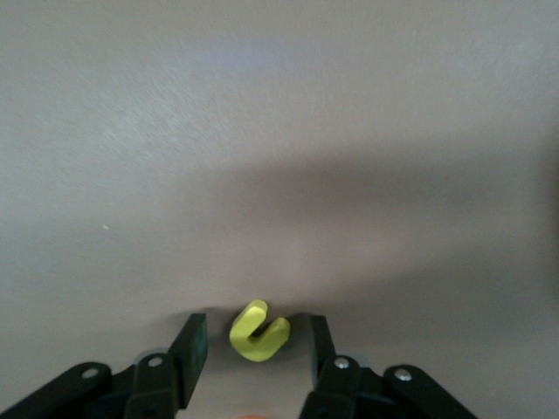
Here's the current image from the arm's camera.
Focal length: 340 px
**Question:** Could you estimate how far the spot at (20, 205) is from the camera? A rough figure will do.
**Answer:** About 15 centimeters from the camera.

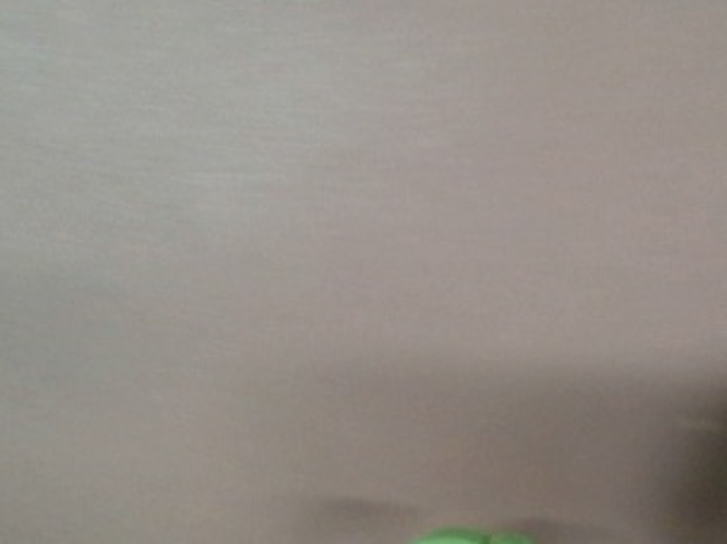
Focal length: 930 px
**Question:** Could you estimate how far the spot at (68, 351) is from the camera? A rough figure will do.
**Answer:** About 20 centimeters from the camera.

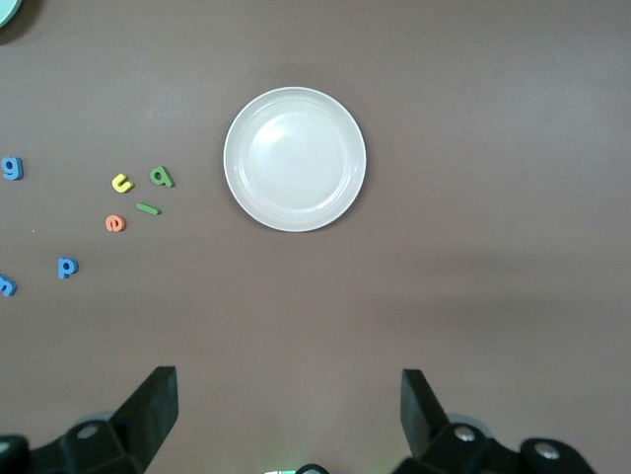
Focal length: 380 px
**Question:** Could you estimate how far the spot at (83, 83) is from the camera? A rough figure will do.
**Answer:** About 54 centimeters from the camera.

